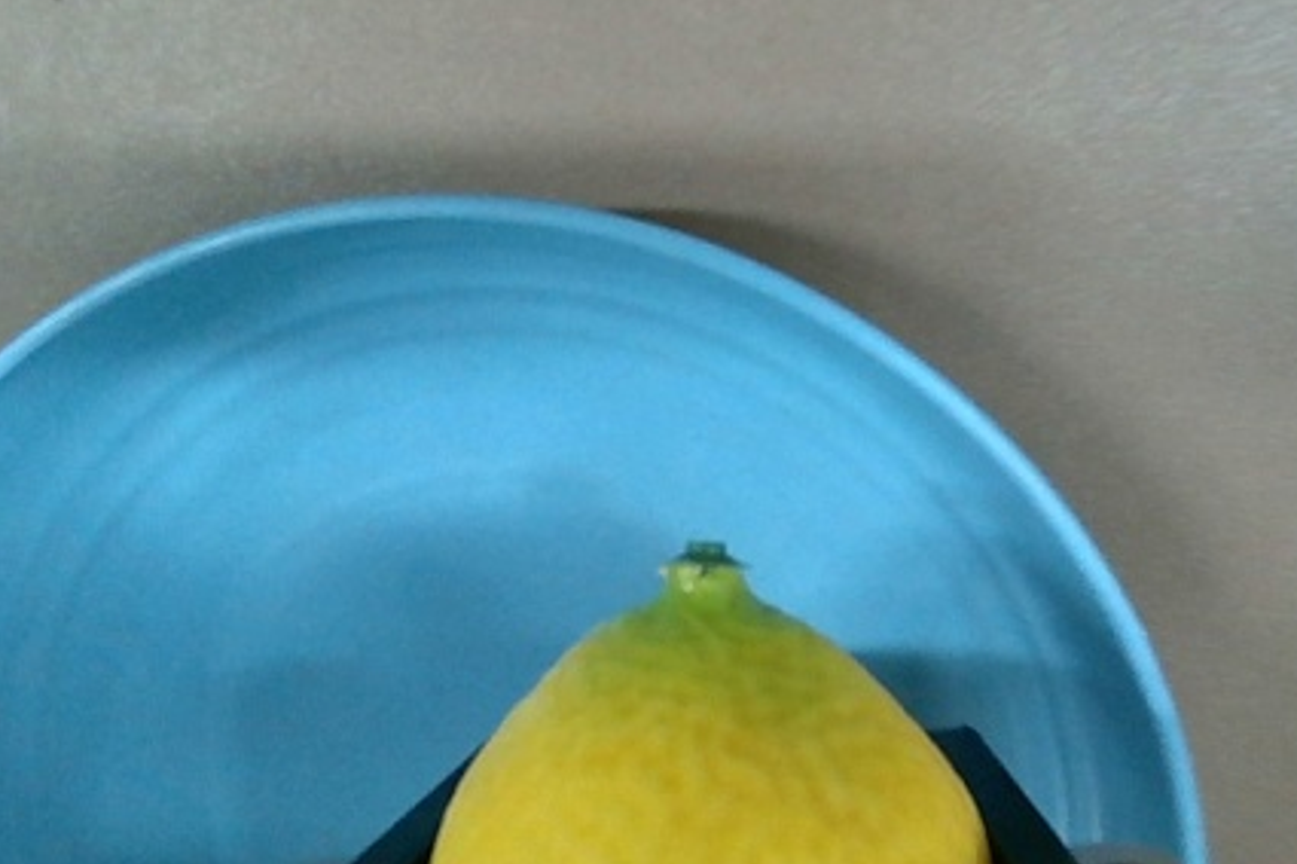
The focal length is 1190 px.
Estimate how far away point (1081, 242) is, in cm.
17.2
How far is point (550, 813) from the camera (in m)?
0.105
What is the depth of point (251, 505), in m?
0.175
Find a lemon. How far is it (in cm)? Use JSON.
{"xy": [706, 850], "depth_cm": 9.9}
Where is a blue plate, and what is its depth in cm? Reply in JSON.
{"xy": [218, 566], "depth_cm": 17.7}
